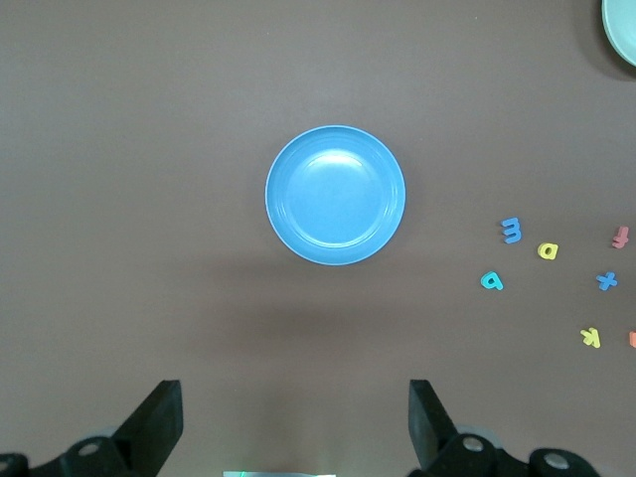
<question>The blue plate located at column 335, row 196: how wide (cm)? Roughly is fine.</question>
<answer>About 20cm.</answer>
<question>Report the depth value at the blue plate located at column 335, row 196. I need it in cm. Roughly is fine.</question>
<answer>About 56cm.</answer>
